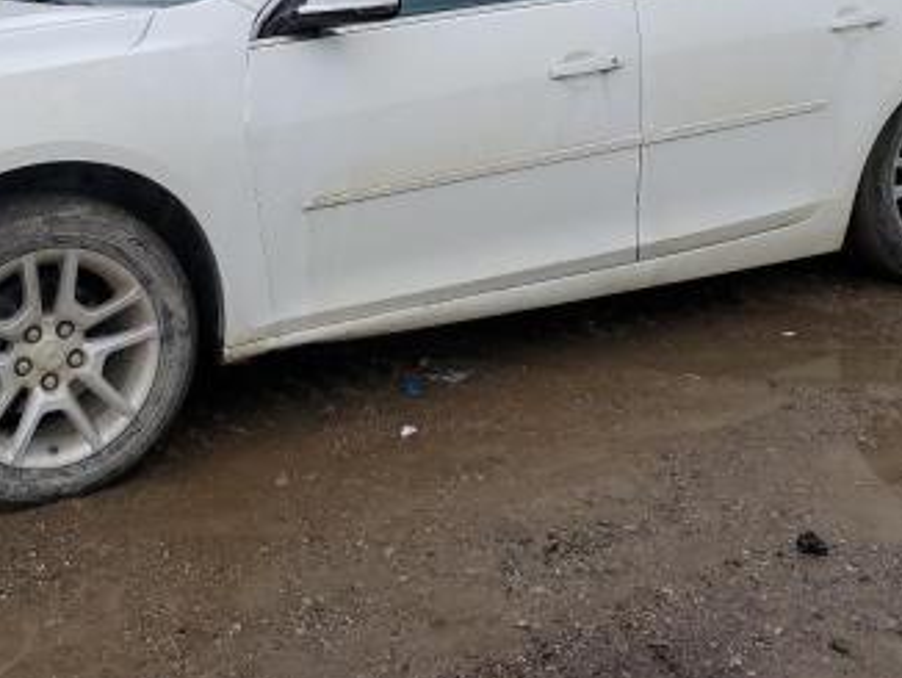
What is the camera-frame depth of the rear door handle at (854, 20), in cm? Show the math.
Edges: (830, 25), (886, 16)
Real size parallel to the image plane ≈ 17.8 cm
Apparent size = √((886 - 830)² + (25 - 16)²) = 57 px
Focal length ≈ 1490 px
Distance = focal length × real size / apparent size = 1490 × 17.8 / 57 = 465.3 cm
